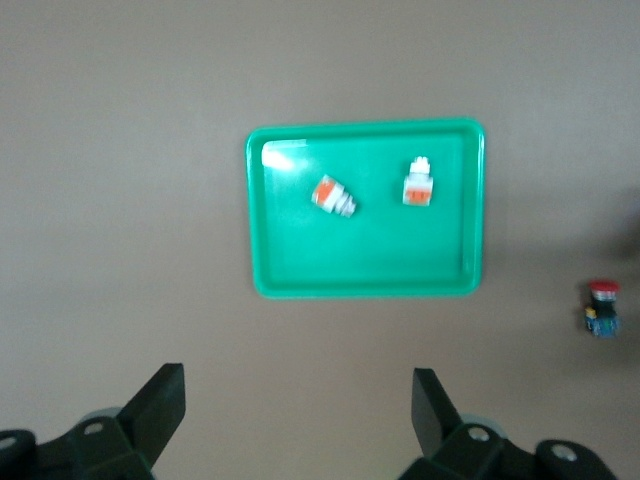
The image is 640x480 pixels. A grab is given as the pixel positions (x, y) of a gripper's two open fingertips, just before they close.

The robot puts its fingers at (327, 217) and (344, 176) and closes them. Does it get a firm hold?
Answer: Yes

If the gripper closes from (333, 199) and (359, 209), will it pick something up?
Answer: No

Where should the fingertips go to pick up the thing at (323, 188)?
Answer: [[325, 214], [346, 181]]

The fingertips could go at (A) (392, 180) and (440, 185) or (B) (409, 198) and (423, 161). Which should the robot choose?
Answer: A

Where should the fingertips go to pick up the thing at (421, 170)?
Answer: [[396, 179], [435, 181]]

